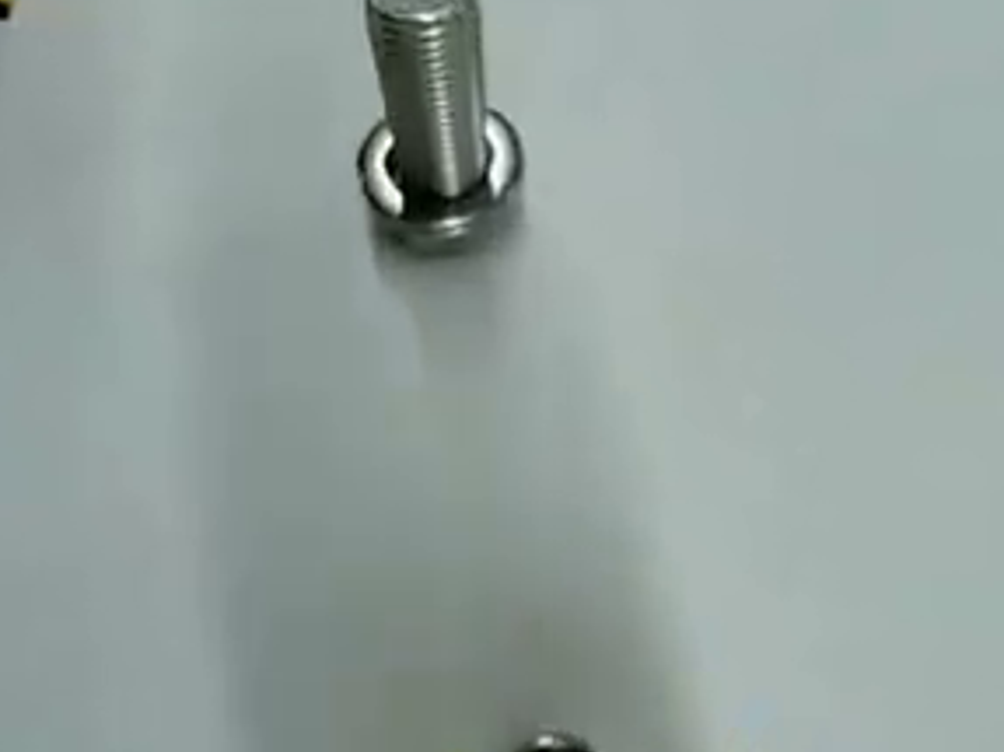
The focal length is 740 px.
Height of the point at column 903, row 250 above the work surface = 0 mm
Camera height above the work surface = 147 mm
